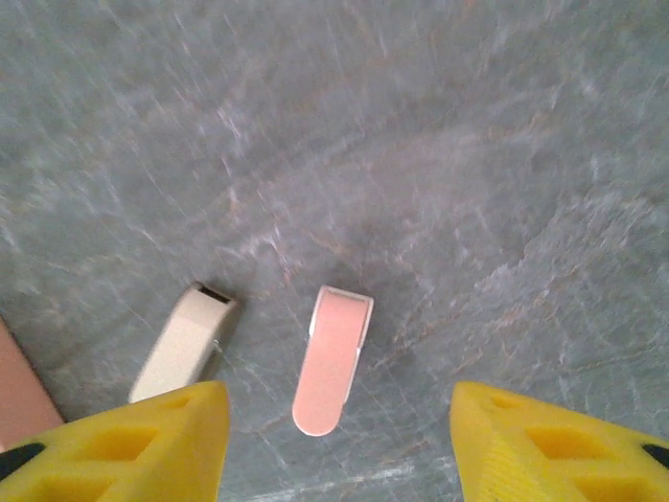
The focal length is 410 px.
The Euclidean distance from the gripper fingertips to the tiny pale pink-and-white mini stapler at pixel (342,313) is 0.098 meters.
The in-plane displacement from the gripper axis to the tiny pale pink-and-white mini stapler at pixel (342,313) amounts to 0.001 meters right and 0.039 meters down.
